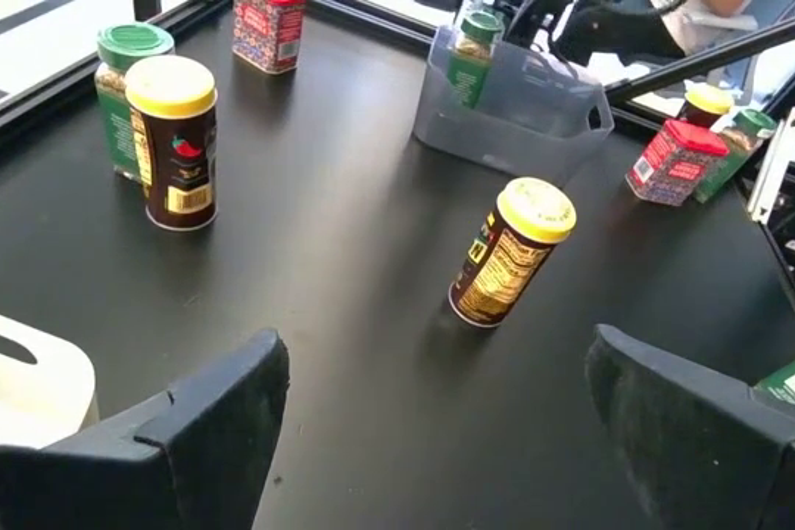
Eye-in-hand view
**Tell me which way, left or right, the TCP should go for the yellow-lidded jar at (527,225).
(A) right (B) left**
(A) right

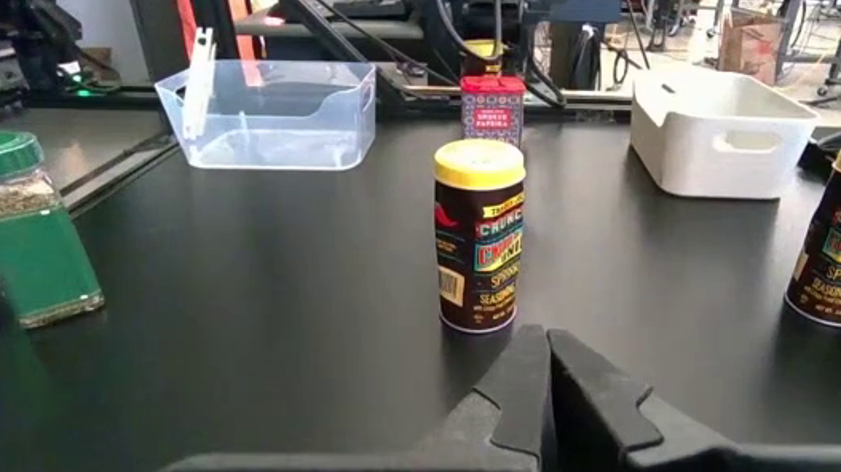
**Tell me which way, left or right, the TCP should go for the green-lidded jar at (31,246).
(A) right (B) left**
(B) left

